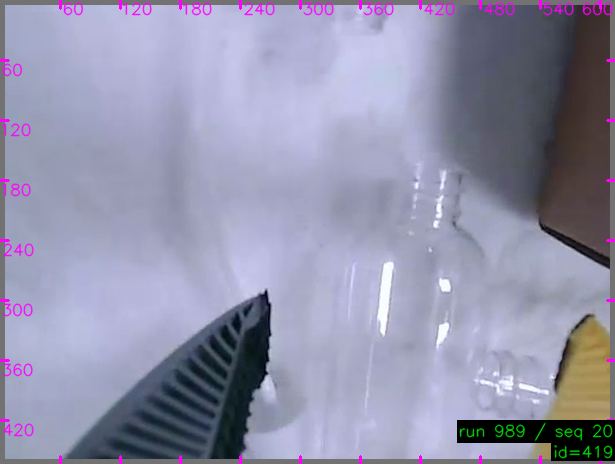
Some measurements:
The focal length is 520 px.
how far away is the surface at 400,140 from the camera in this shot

15.1 cm.

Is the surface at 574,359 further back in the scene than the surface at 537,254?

No.

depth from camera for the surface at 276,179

15.3 cm.

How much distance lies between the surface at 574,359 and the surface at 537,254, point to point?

6.4 cm.

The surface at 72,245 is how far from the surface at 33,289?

1.9 cm.

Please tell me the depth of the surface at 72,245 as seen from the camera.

15.6 cm.

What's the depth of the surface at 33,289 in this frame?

15.9 cm.

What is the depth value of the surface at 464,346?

16.3 cm.

